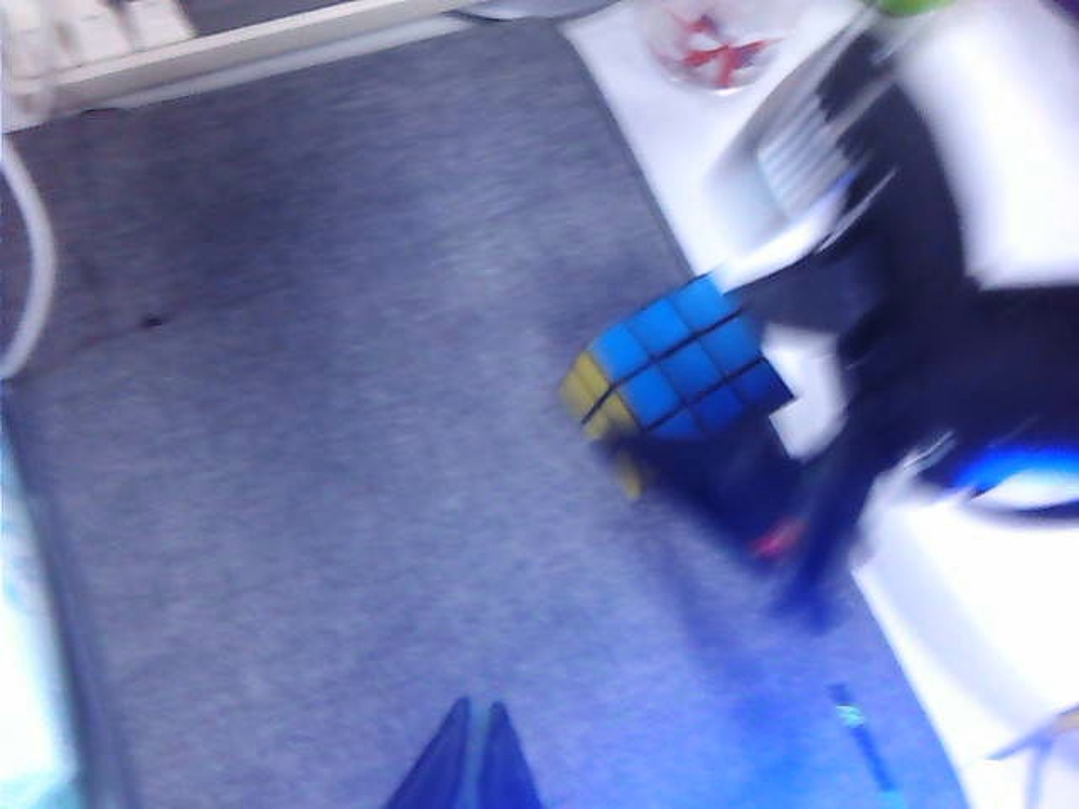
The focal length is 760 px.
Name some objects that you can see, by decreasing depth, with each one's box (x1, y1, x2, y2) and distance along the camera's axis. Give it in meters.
1. clear plastic container: [637, 0, 808, 93]; 0.370 m
2. blue pen: [829, 684, 907, 809]; 0.299 m

